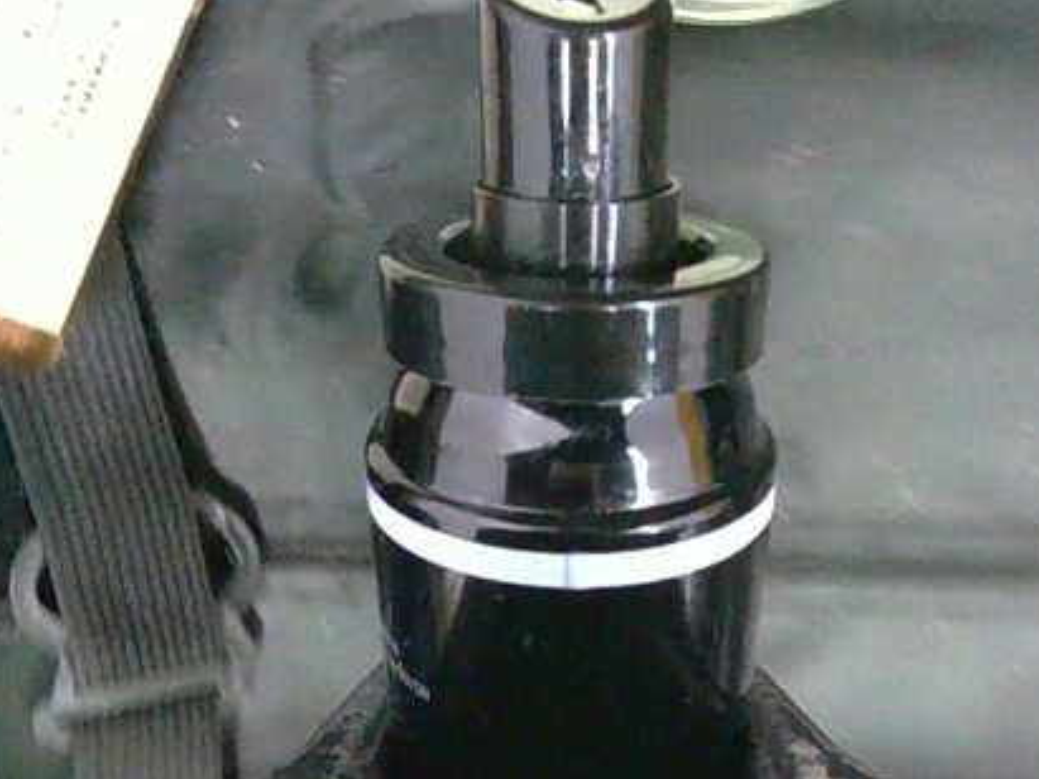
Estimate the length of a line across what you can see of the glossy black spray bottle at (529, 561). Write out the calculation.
Actual size ≈ 3.5 cm
Opposite edges: (377, 561), (759, 561)
Size in pixels = 759 - 377 = 382 px
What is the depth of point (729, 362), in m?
0.090
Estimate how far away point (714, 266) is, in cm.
8.9
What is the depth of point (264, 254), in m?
0.163
